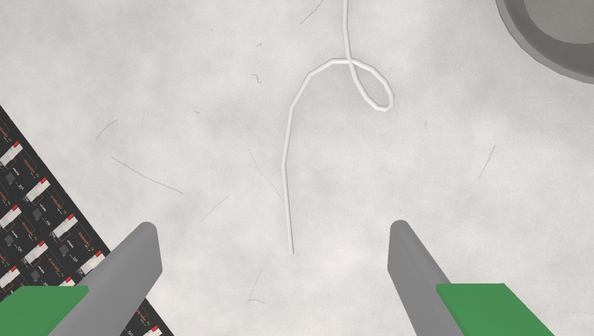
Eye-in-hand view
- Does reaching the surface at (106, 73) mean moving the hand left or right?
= left
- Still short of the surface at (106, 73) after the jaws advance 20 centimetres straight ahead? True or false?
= false
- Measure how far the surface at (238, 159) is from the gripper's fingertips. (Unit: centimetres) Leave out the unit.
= 9.9
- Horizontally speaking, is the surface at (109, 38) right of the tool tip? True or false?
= false
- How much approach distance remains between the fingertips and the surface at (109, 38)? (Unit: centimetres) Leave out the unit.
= 12.4
